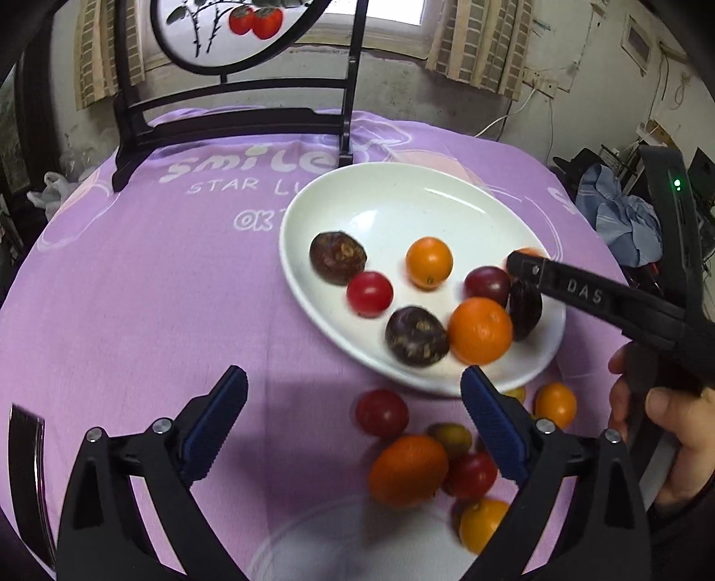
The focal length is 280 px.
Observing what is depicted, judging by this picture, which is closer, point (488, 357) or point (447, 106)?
point (488, 357)

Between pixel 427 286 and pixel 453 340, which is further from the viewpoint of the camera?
pixel 427 286

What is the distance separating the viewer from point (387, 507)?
12.3cm

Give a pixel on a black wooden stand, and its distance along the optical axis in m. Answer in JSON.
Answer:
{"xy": [233, 119], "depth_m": 0.302}

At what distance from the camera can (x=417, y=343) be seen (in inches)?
6.13

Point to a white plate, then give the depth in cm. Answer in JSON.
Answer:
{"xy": [403, 196], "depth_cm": 28.0}

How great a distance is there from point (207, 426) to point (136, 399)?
0.121m

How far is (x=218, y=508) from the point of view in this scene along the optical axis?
108 millimetres

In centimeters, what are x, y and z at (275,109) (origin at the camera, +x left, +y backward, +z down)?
(10.6, -30.3, -25.2)

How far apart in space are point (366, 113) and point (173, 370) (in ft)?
1.623

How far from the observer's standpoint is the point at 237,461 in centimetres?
12.8

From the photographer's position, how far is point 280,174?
0.947 feet

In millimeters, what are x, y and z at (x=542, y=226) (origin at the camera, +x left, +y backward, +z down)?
(-253, -297, -91)

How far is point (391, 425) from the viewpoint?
13.7 centimetres

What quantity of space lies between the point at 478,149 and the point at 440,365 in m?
0.416

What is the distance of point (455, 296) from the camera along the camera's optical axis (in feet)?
0.705

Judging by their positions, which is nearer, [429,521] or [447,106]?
[429,521]

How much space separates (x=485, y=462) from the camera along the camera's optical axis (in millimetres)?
122

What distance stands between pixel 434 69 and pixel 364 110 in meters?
0.309
